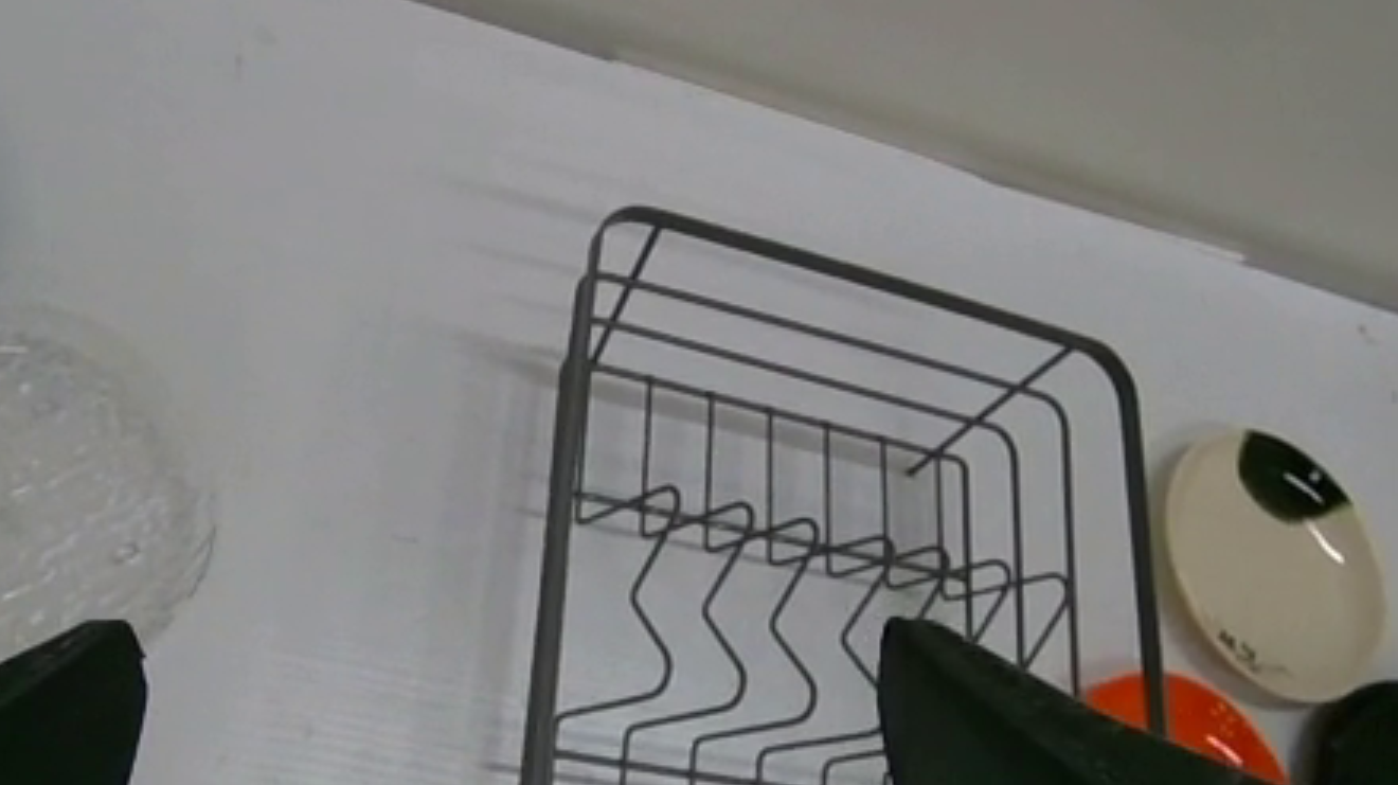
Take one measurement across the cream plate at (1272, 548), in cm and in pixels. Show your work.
Actual size ≈ 15.0 cm
Opposite edges: (1223, 436), (1328, 698)
Apparent size = √((1328 - 1223)² + (698 - 436)²) = 282 px
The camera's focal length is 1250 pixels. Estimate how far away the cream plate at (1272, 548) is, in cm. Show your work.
Distance from the camera = focal length × actual size / apparent size = 1250 × 15.0 / 282 = 66.5 cm
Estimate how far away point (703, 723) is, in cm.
53.3
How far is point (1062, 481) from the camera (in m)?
0.646
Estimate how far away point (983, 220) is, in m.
0.688
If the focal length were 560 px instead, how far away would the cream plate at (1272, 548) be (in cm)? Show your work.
Distance from the camera = focal length × actual size / apparent size = 560 × 15.0 / 282 = 29.8 cm
